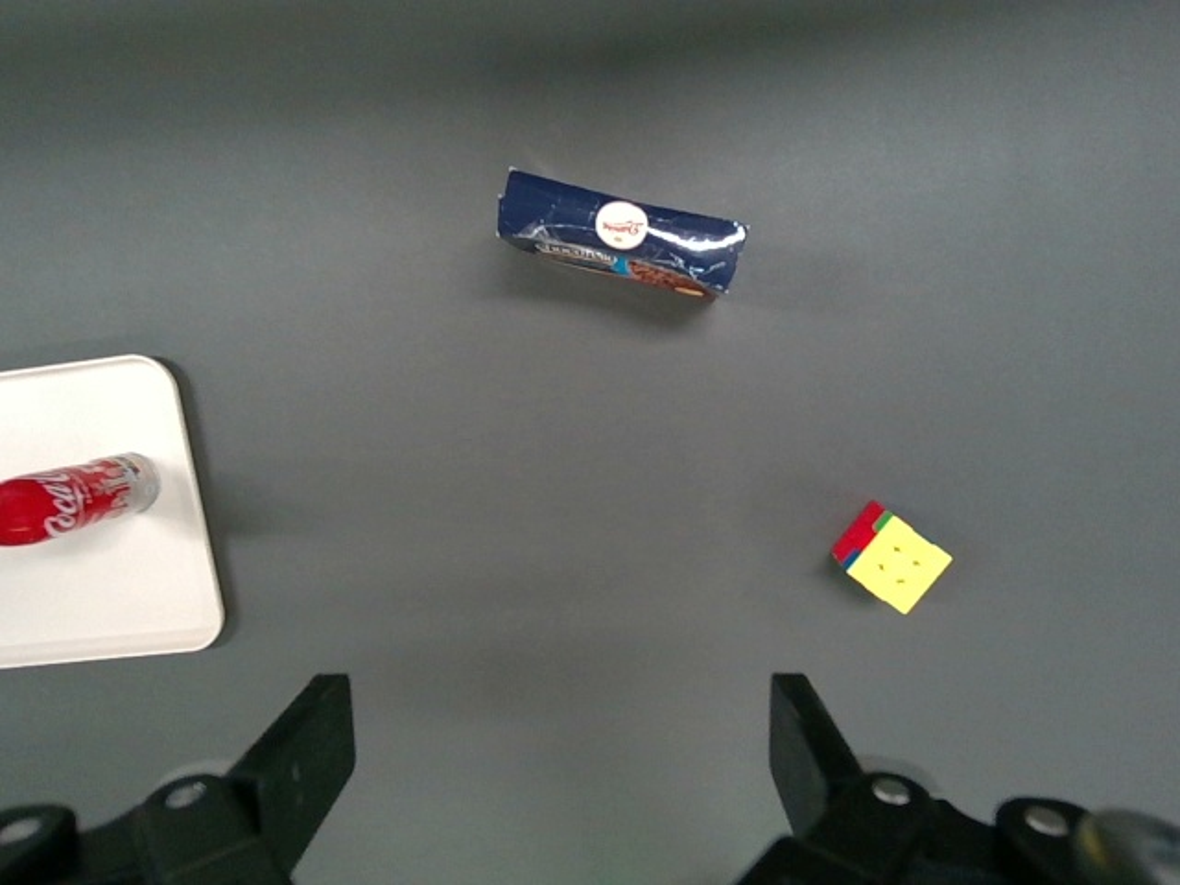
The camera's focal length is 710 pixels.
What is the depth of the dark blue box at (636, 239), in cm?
44.8
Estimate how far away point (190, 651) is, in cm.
63.4
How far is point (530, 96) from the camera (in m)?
0.554
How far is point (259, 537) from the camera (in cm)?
62.3
